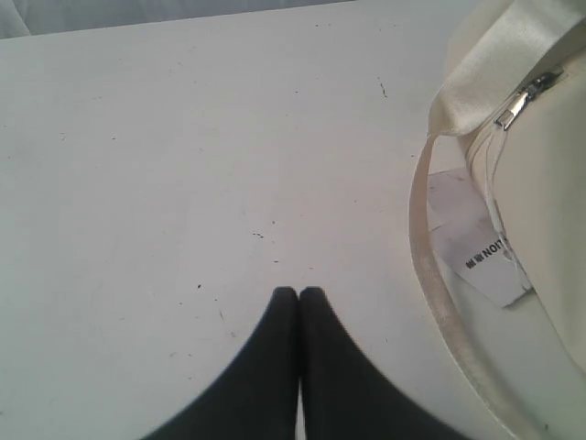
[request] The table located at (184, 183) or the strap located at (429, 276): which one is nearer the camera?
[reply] the strap
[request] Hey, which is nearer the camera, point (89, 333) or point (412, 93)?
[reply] point (89, 333)
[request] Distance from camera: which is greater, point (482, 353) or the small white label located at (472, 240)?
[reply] the small white label located at (472, 240)
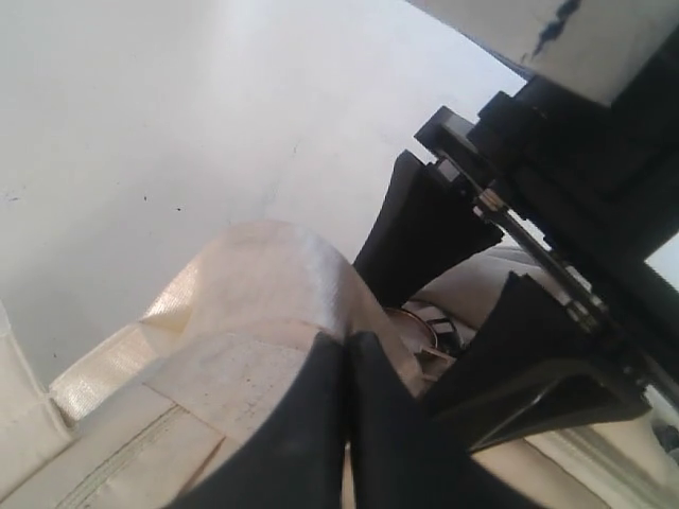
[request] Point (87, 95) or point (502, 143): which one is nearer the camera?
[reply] point (502, 143)
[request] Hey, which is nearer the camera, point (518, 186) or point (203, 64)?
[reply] point (518, 186)
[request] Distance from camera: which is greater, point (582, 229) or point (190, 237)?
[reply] point (190, 237)
